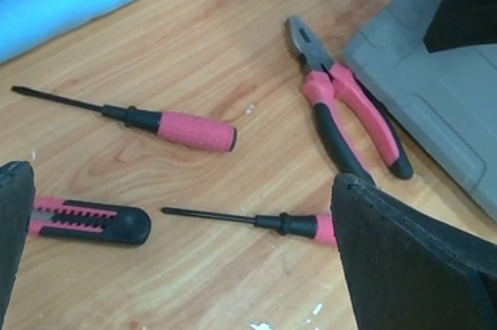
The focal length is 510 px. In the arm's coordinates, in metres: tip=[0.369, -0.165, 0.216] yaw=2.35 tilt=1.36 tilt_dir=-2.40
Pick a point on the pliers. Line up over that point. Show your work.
Pliers: at (329, 81)
Where the gripper would land: (123, 290)
Offset right in the picture ≈ 0.150 m
Offset up in the picture ≈ 0.166 m
Picture right, in the arm's axes = (cos(yaw), sin(yaw)) = (cos(2.35), sin(2.35)) = (-0.703, 0.711)
Picture up, in the arm's axes = (-sin(yaw), cos(yaw)) = (-0.711, -0.703)
Move = offset right × picture right + offset up × picture up = 0.150 × (-0.703, 0.711) + 0.166 × (-0.711, -0.703) = (-0.223, -0.010) m
New position = tip + move = (0.369, -0.165) + (-0.223, -0.010) = (0.146, -0.175) m
Length of the move = √((-0.223)² + (-0.010)²) = 0.223 m
Lined up already (within 0.02 m)? 0.223 ≥ 0.02, so no
